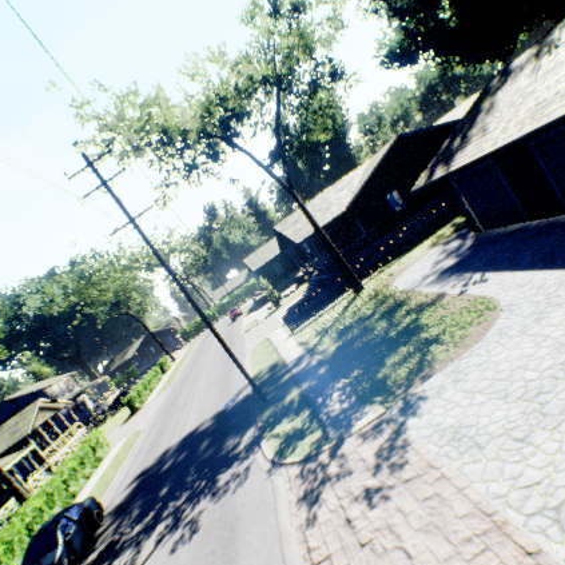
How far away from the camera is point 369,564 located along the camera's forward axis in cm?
643

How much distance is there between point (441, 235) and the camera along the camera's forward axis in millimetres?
26066

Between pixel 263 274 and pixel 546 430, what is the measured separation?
180 feet

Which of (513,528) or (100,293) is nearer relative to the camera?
(513,528)

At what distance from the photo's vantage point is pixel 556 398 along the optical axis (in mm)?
7450

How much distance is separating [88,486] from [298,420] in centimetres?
1752

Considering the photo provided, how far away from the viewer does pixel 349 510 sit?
7.93 meters

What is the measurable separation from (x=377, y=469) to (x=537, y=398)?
335 centimetres

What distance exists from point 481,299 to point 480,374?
4.17 m

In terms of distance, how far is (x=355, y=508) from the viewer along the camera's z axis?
7.88 m

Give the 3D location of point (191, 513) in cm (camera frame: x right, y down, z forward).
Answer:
(-275, 701, 1233)

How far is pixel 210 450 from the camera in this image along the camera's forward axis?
16.6 meters

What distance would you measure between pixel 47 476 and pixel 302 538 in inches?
1606

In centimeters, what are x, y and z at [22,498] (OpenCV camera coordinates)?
(-1627, 1357, 2542)

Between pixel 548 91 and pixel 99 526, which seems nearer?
pixel 548 91

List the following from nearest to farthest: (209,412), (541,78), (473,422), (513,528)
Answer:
(513,528)
(473,422)
(541,78)
(209,412)

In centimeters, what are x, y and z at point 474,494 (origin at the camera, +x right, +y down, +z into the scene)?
(306, 339, 656)

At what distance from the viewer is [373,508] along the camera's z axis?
7.59 m

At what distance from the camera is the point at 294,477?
34.4ft

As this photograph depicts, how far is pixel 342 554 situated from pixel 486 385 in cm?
467

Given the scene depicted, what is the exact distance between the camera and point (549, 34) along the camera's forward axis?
18.1 meters

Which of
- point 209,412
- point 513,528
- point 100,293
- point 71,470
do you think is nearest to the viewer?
point 513,528

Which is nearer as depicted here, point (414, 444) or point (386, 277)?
point (414, 444)
